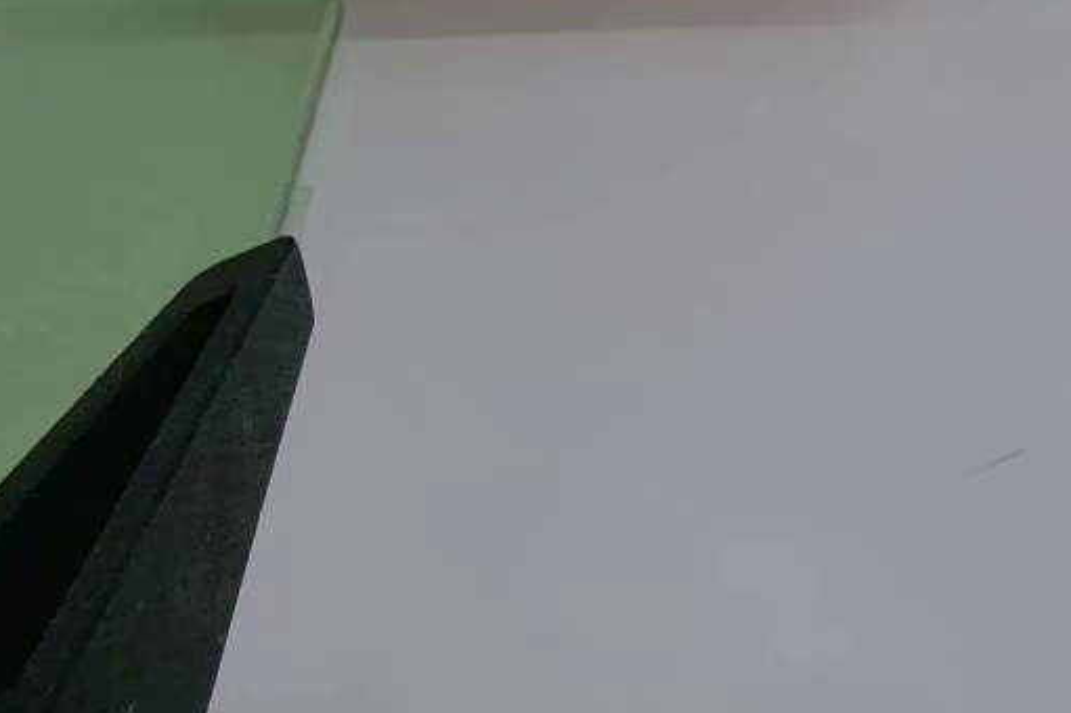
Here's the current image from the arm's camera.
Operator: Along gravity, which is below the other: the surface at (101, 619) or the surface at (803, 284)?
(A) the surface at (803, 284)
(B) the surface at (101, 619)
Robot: A
